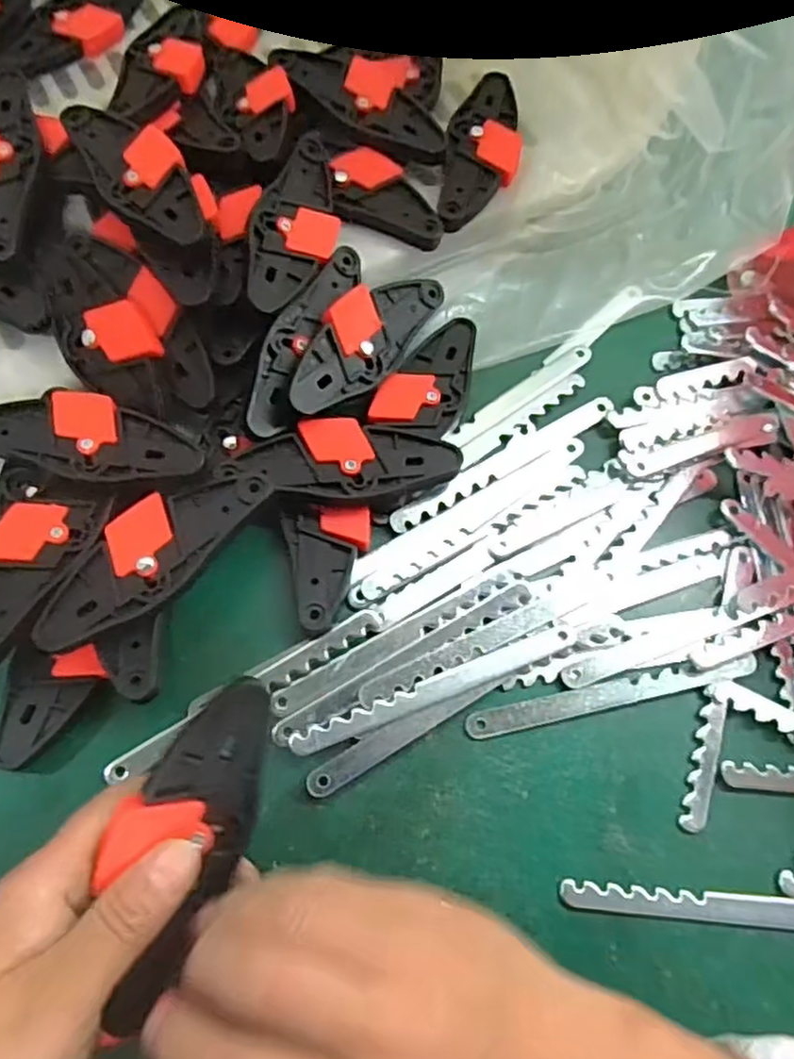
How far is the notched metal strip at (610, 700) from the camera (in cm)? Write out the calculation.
Edges: (464, 729), (755, 661)
Real size: about 14.9 cm
Size in the image = sqrt((755 - 464)^2 + (729 - 661)^2) = 299 px
Focal length: about 710 px
Depth = focal length * real size / size in the image = 710 * 14.9 / 299 = 35.4 cm
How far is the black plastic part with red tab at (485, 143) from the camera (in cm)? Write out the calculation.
Edges: (487, 73), (466, 225)
Real size: about 9.6 cm
Size in the image = sqrt((487 - 466)^2 + (225 - 73)^2) = 153 px
Depth = focal length * real size / size in the image = 710 * 9.6 / 153 = 44.5 cm
